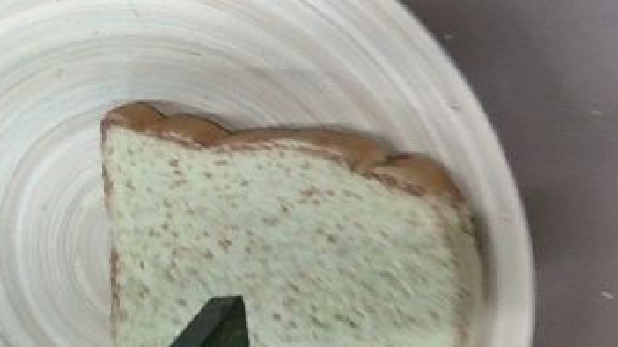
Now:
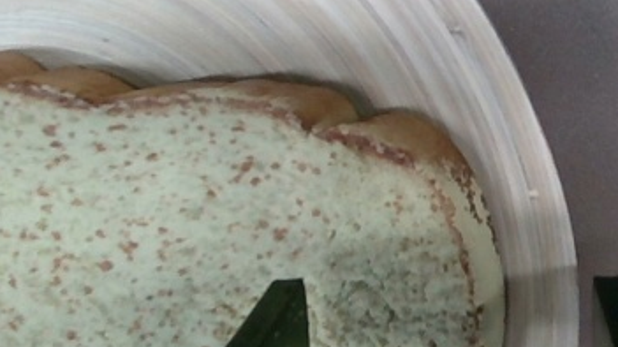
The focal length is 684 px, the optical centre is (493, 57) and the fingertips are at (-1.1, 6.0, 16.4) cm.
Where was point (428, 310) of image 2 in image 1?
[431, 292]
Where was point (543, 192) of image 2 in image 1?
[511, 216]
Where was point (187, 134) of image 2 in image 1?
[270, 169]
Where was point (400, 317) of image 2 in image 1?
[413, 296]
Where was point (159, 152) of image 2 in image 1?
[250, 180]
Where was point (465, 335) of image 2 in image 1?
[457, 310]
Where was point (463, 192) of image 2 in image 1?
[457, 214]
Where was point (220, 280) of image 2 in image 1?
[289, 268]
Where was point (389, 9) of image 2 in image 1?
[409, 88]
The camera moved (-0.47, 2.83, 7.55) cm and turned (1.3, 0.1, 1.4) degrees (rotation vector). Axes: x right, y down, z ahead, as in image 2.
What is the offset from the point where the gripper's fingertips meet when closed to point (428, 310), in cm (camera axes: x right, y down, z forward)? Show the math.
In image 1: (431, 292)
Lens distortion: small
Without the rotation = (431, 292) rotated by (-1.3, -0.1, -1.4) degrees = (435, 311)
Disparity in x = 435 - 428 = 7 px, too small to triangulate
Estimated depth ≈ 16.0 cm
Right of the camera = (x - centre x) × depth / focal length = (428 - 493) × 16.0 / 684 = -1.5 cm
Down from the camera = (y - centre y) × depth / focal length = (310 - 57) × 16.0 / 684 = 5.9 cm
Offset = (right, down, depth) - fingertips = (-1.5, 5.9, 16.0) - (-1.1, 6.0, 16.4) = (-0.4, -0.1, -0.4) cm
Between the fingers? yes
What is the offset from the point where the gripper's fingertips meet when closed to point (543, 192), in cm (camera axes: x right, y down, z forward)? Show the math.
In image 1: (511, 216)
Lens distortion: small
Without the rotation = (511, 216) rotated by (-1.3, -0.1, -1.4) degrees = (514, 232)
Disparity in y = 232 - 192 = 40 px
Pixels from centre = 232 - 57 = 175 px
Depth = (focal length × move down - pixels from centre × move ahead) / disparity = (684 × 2.83 - 175 × 7.55) / 40 = (1935.72 - 1321.25) / 40 = 614.47 / 40 = 15.4 cm
Right of the camera = (x - centre x) × depth / focal length = (543 - 493) × 15.4 / 684 = 1.1 cm
Down from the camera = (y - centre y) × depth / focal length = (192 - 57) × 15.4 / 684 = 3.0 cm
Offset = (right, down, depth) - fingertips = (1.1, 3.0, 15.4) - (-1.1, 6.0, 16.4) = (2.2, -3.0, -1.0) cm
Between the fingers? no
